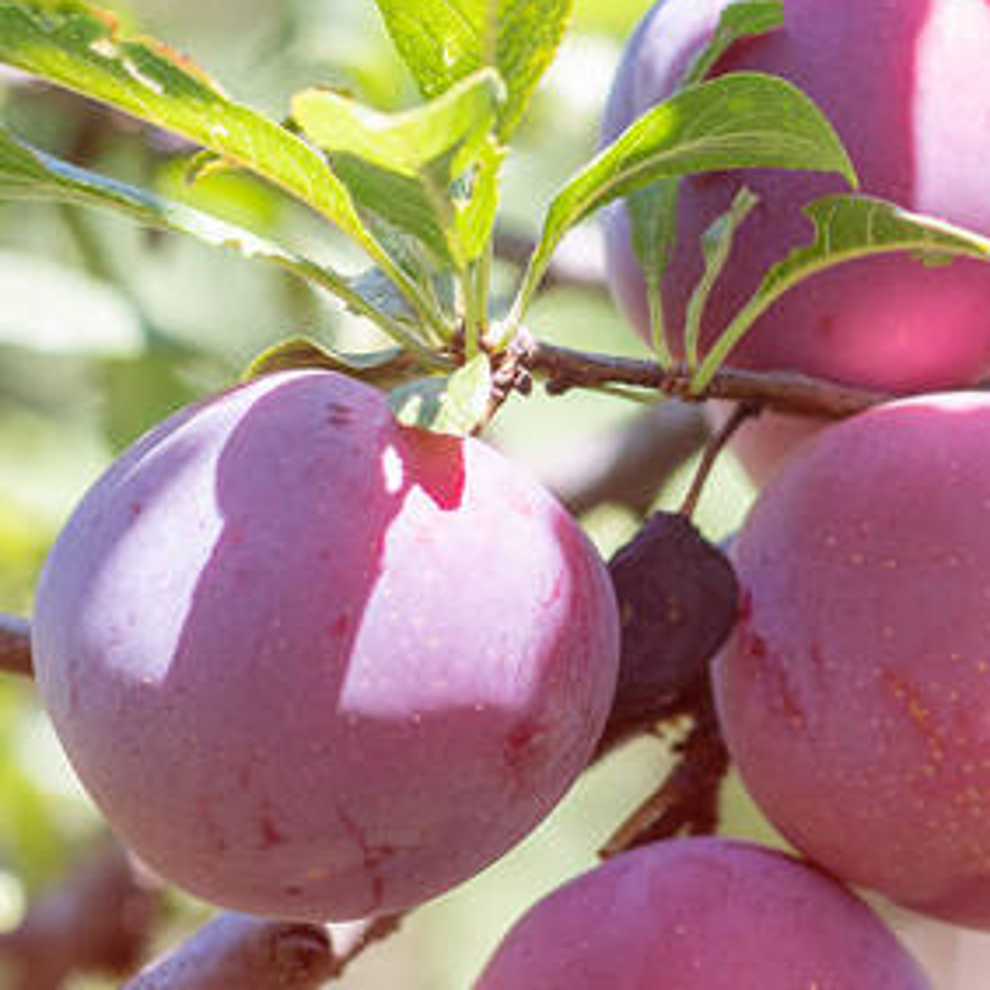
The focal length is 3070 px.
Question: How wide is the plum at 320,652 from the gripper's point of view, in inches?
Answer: That'd be about 1.9 in.

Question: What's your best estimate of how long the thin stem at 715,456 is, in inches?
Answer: Maybe 0.5 in.

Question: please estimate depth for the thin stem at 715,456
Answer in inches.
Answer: The thin stem at 715,456 sits about 12.1 in away.

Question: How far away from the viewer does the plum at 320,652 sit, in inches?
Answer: Roughly 10.0 in.

